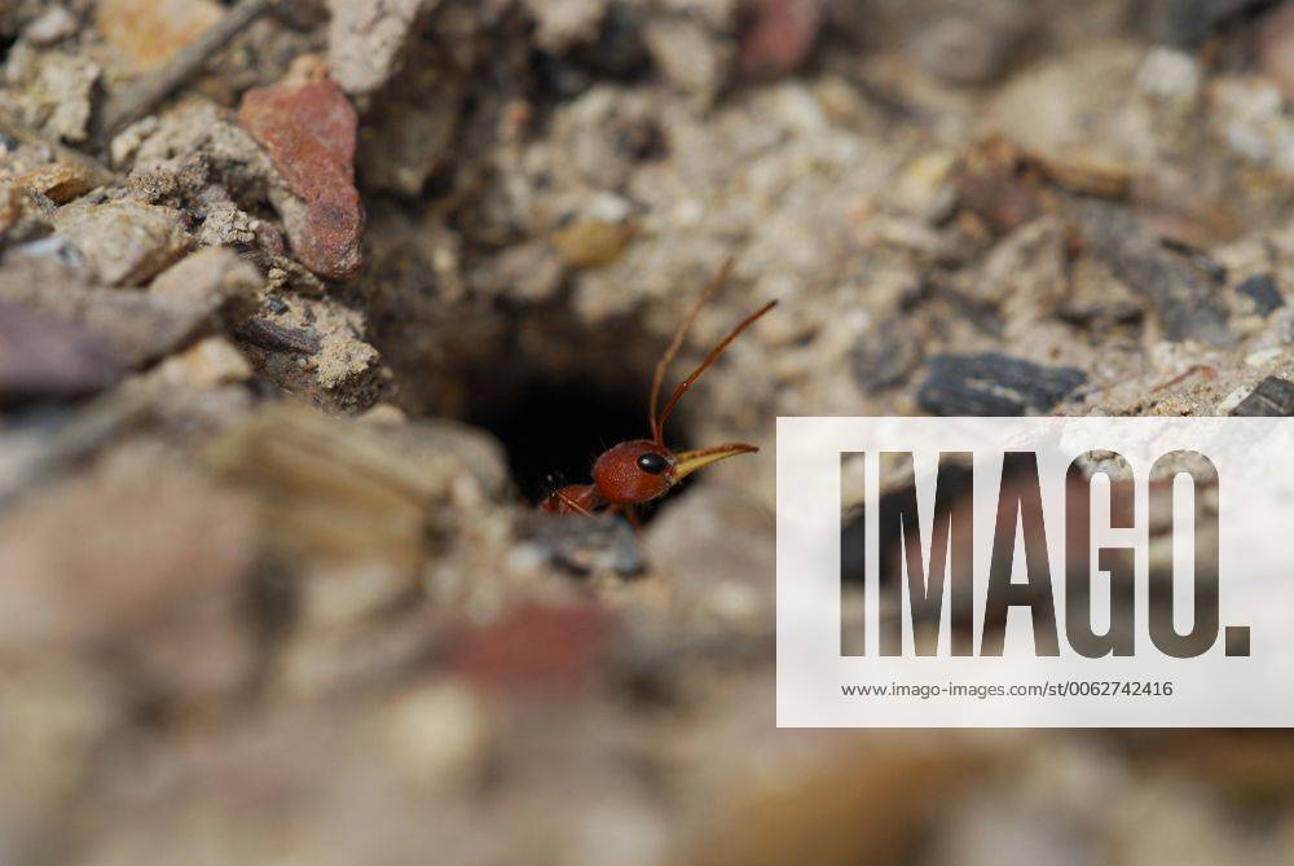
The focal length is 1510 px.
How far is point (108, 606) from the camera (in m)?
0.042
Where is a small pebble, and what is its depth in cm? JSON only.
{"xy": [313, 168], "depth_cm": 6.2}
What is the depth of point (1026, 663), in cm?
4.6
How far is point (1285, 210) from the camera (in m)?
0.071
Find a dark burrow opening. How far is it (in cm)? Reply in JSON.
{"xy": [564, 431], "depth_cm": 8.4}
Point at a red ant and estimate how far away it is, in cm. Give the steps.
Position in the image: (651, 455)
Edge pixels: (589, 514), (770, 302)
Size in pixels = √((770 - 589)² + (514 - 302)²) = 279 px
True size ≈ 1.3 cm
Distance = focal length × true size / size in pixels = 1510 × 1.3 / 279 = 7.0 cm
